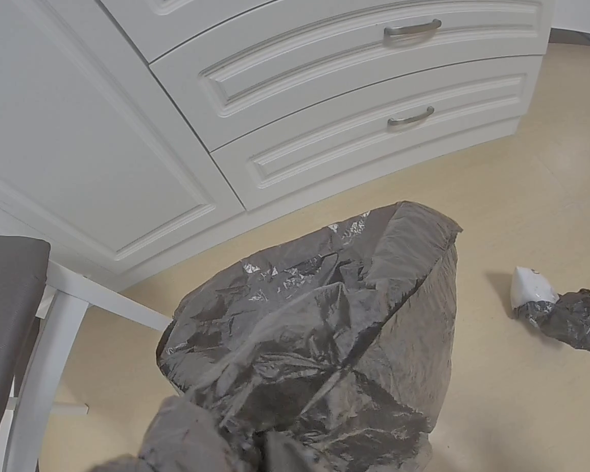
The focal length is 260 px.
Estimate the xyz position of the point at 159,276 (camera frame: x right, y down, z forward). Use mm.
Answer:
(-382, 104, 682)

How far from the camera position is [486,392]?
37.7 centimetres

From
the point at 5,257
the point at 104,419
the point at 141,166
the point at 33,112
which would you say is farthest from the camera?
the point at 104,419

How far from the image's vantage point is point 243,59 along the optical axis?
0.363m

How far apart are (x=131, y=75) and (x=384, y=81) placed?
41.0 centimetres

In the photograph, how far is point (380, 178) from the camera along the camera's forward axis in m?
0.677

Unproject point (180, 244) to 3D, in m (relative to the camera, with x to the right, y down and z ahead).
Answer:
(-0.286, 0.014, 0.632)

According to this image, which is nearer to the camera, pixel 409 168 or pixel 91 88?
pixel 91 88

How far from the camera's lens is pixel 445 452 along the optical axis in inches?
13.19

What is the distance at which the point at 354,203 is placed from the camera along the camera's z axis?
2.146ft

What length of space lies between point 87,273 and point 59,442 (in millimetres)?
587

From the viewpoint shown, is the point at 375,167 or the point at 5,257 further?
the point at 375,167

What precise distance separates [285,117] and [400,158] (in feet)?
1.054

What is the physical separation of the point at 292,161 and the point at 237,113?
0.155m

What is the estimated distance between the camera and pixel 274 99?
0.430 m

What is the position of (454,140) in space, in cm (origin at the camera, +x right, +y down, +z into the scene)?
(40.4, -25.2, 63.7)

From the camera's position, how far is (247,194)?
57.4cm

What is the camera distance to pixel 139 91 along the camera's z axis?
336 mm

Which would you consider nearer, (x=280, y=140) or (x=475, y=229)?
(x=280, y=140)

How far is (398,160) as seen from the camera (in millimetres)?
644

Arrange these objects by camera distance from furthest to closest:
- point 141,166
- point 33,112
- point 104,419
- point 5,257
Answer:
point 104,419 → point 141,166 → point 33,112 → point 5,257

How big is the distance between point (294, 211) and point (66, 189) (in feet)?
1.666

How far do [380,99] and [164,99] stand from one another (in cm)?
37.4
